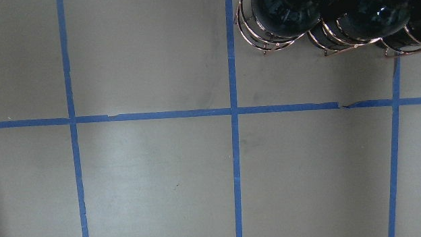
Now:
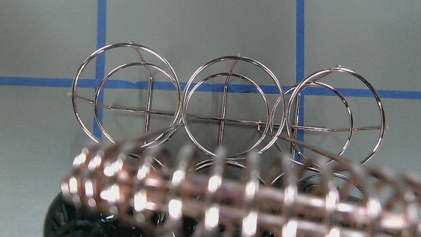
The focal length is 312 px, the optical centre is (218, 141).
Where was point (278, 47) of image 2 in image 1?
out of view
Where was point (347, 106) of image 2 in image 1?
out of view
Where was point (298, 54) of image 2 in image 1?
out of view
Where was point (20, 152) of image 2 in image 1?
[169, 4]
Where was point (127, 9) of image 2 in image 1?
out of view
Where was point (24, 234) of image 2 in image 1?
[179, 70]
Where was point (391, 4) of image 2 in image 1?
out of view
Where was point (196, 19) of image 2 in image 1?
out of view
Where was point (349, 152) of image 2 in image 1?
out of view
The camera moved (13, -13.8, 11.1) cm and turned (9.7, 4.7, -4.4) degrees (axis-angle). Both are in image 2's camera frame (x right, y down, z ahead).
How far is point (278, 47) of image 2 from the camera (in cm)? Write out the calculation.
Same point in image 1: out of view, so can't triangulate
Estimated depth ≈ 37.3 cm
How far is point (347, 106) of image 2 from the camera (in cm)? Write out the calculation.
Same point in image 1: out of view, so can't triangulate
Estimated depth ≈ 37.2 cm
